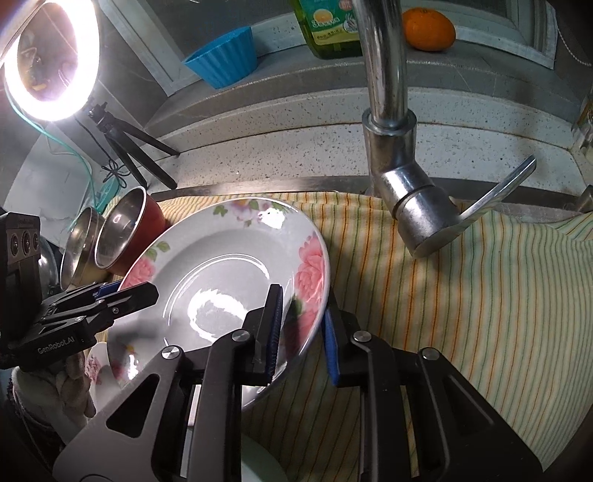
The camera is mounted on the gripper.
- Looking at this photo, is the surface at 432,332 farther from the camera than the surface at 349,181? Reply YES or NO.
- NO.
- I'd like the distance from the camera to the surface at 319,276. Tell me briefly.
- 11.8 cm or so.
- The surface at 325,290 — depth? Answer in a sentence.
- Its depth is about 10.5 cm.
